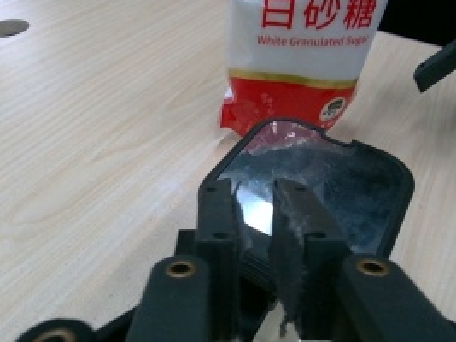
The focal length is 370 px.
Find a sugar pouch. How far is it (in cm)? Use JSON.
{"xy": [303, 19], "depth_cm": 21.8}
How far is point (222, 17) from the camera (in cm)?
45.9
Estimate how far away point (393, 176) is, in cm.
14.5
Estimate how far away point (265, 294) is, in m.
0.103
